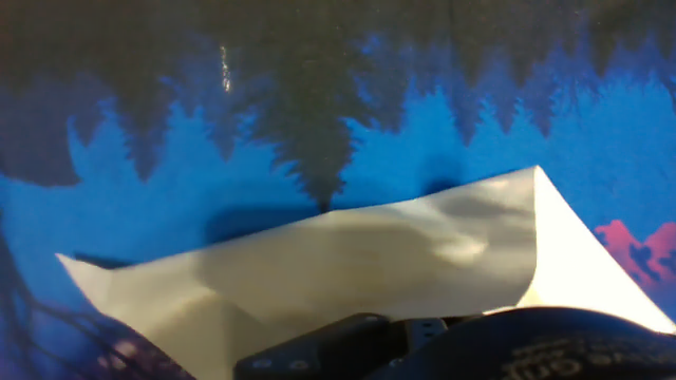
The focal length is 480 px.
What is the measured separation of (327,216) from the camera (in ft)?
0.822

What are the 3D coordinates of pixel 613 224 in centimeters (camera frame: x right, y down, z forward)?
(16.4, 2.0, 29.3)

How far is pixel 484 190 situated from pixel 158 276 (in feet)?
0.586

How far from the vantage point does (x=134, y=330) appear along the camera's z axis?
0.240m

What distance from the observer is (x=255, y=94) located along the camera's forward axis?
0.240 m

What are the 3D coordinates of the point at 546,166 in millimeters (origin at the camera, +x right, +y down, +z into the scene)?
(118, -15, 279)

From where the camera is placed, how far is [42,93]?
22.0cm

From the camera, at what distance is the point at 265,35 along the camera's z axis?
238mm

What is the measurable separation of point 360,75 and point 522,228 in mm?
127

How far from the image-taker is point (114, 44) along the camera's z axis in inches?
8.80

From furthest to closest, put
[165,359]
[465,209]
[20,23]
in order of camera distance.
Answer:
[465,209] > [165,359] > [20,23]

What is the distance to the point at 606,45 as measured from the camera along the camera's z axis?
280mm

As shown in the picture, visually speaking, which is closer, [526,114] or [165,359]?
[165,359]

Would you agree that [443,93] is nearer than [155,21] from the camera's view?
No

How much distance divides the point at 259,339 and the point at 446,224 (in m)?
0.114

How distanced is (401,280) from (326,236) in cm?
4.5

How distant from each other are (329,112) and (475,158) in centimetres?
8.8

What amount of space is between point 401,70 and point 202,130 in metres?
0.108

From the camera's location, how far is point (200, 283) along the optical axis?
0.234 metres

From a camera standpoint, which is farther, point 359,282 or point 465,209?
point 465,209

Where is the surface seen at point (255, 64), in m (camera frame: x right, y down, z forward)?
(-0.045, -0.063, 0.238)

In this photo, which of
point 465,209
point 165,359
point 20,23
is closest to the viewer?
point 20,23

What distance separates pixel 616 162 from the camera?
28.9 cm
